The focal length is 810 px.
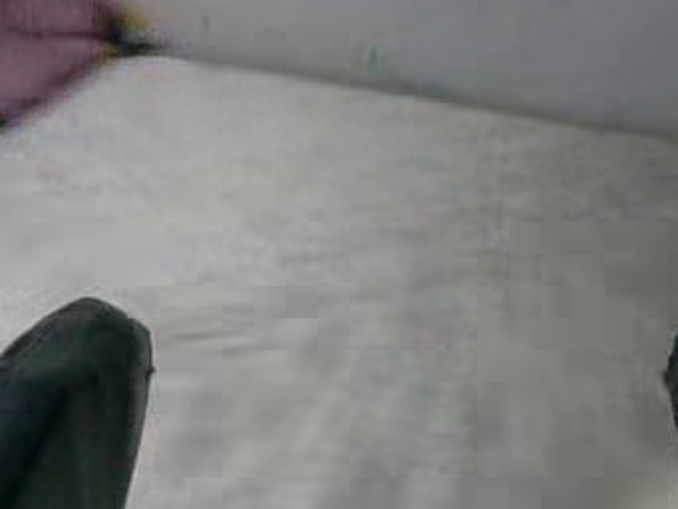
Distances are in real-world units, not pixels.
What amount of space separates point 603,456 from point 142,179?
0.66m

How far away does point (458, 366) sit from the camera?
0.74 m

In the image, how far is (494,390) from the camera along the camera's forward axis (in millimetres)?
714

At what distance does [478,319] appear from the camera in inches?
32.04

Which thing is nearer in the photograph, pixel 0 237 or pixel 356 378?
pixel 356 378

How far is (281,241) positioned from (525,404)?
35.1 centimetres

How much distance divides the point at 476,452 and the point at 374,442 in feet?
0.27

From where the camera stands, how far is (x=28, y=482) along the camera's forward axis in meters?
0.06

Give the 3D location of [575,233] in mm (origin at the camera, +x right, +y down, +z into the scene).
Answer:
(293, -25, 1001)

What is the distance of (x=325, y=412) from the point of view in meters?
0.67

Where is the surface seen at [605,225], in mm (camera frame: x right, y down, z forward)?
(338, -36, 1026)

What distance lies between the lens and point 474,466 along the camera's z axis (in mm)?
627

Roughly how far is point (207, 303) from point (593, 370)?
37.8 centimetres

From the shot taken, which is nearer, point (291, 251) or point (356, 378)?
point (356, 378)

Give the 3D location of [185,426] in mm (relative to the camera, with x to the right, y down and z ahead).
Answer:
(-123, 139, 644)

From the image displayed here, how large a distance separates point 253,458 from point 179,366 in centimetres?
13.4

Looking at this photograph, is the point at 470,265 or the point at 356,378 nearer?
the point at 356,378

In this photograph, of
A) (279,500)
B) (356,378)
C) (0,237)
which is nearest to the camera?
(279,500)

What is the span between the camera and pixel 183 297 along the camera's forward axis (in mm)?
810

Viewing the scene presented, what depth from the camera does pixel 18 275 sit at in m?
0.82

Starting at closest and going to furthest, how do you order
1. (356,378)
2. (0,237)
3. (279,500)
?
(279,500)
(356,378)
(0,237)

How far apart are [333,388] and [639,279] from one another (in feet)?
1.36

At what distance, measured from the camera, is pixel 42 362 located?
0.08m
